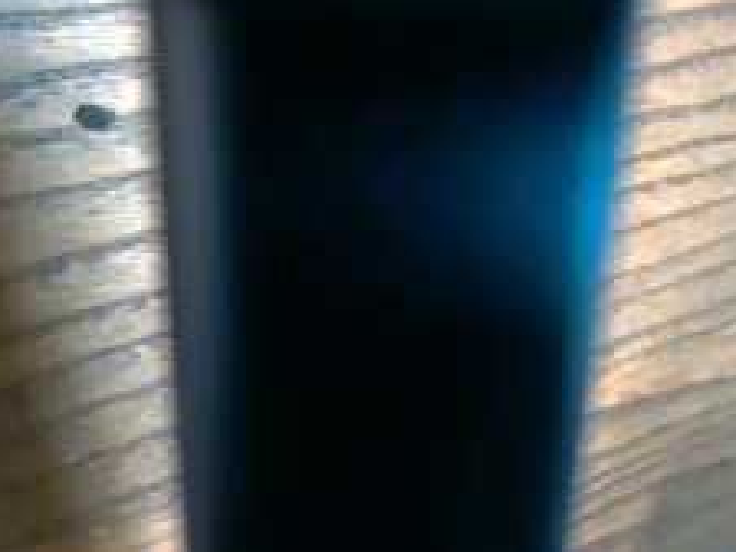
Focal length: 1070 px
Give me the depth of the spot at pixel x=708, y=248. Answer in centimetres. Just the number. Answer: 23.6
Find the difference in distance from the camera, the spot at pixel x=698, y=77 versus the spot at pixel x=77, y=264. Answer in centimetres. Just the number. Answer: 9.3
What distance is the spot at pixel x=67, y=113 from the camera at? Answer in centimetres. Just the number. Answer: 12.3
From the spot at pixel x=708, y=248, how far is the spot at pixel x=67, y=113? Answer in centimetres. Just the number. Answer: 15.7
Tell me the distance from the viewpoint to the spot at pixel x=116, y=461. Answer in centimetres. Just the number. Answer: 13.6
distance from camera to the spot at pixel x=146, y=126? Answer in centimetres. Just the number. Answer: 13.1
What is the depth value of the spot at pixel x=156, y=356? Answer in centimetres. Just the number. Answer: 13.8
